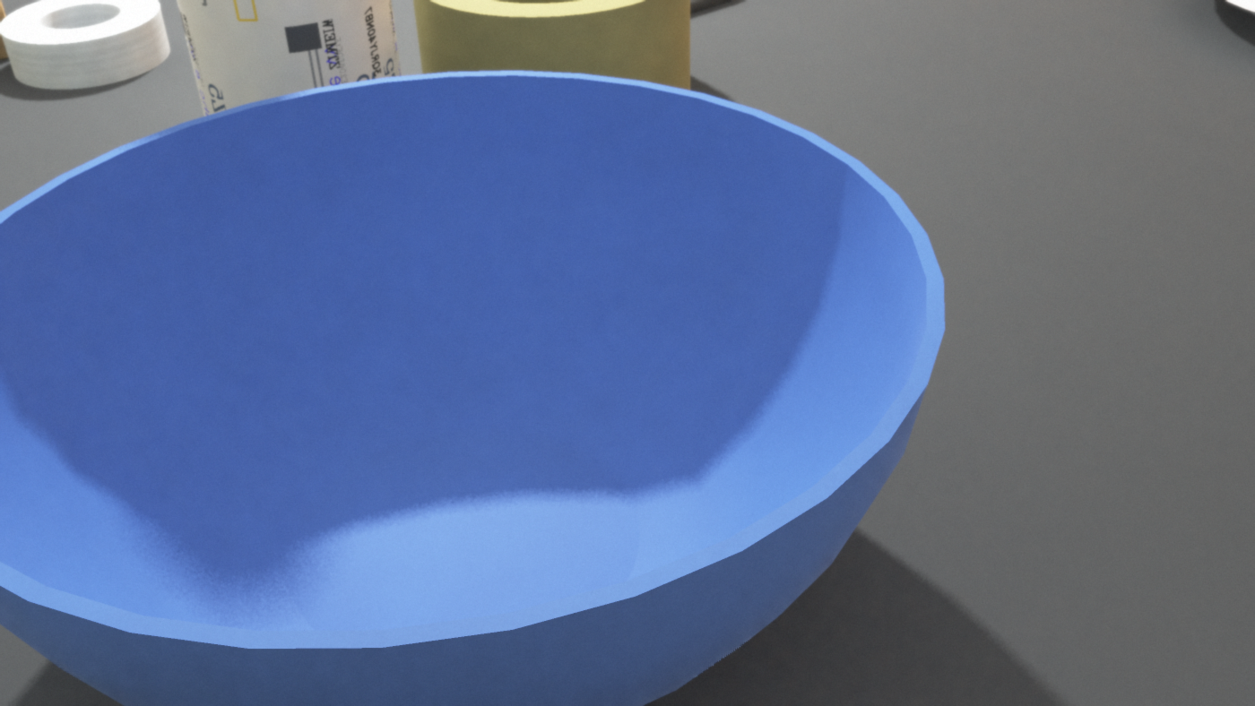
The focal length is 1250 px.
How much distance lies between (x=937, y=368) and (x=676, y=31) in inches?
7.08

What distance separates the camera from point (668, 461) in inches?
11.34

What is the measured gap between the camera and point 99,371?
10.69 inches

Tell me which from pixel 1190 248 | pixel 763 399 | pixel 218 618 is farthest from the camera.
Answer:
pixel 1190 248

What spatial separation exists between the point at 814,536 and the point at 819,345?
0.308ft

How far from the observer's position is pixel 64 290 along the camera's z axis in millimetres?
268

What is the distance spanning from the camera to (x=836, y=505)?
183 mm

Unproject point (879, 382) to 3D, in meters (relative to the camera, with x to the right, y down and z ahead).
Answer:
(0.049, 0.006, 0.242)

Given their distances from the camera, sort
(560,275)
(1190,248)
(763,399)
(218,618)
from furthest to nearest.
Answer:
(1190,248)
(560,275)
(763,399)
(218,618)

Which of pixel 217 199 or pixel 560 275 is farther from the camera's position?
pixel 560 275

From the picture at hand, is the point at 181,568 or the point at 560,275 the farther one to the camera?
the point at 560,275

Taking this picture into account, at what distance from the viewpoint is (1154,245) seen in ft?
1.23

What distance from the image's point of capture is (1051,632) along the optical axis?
0.825 feet

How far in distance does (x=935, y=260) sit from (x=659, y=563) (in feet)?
0.28

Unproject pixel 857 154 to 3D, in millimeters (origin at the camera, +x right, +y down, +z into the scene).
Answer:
(79, -68, 432)

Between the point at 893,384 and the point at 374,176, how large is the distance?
0.15 meters

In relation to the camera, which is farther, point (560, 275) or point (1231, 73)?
point (1231, 73)

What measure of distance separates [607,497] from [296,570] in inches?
2.72

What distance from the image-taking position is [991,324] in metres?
0.34

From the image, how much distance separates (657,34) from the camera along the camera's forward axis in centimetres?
43.7

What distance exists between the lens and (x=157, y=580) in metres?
0.25

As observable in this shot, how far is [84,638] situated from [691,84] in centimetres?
36.3

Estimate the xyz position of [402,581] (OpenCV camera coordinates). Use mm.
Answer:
(-47, 48, 263)
